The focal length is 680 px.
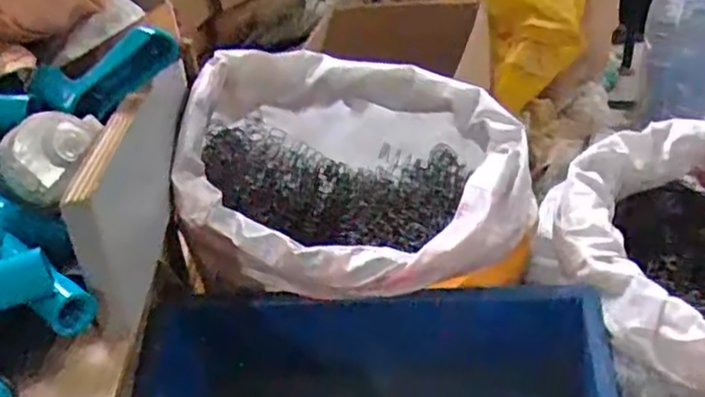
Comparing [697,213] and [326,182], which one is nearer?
[697,213]

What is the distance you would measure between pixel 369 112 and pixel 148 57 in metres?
0.356

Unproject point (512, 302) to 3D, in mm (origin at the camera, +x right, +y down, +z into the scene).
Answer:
(143, 93, 598)

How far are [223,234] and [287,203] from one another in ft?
1.258

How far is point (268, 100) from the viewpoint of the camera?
97.2cm

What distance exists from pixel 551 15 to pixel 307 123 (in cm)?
168.3

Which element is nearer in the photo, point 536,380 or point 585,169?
point 536,380

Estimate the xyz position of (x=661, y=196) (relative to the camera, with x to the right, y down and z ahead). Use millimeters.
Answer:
(355, -3, 763)

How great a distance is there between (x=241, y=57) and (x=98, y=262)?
0.516 metres

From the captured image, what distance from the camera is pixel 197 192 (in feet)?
2.229

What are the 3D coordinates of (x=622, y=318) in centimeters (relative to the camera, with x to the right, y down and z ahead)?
(22.4, 9.9, 55.0)

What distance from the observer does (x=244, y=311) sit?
66.1 centimetres

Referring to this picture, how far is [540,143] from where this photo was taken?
2161mm

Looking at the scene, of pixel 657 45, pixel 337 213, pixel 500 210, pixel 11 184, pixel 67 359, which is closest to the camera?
pixel 67 359

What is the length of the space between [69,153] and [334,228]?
1.706 feet

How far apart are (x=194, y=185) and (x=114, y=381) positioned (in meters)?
0.275

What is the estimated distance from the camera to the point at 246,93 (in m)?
0.956

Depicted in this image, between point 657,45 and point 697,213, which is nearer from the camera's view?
point 697,213

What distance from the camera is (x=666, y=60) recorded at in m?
2.489

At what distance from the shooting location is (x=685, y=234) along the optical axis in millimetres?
737

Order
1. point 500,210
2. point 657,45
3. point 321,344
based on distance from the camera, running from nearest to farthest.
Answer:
point 500,210 < point 321,344 < point 657,45

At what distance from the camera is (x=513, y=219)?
1.993 feet

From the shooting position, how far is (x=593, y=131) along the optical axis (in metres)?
2.525
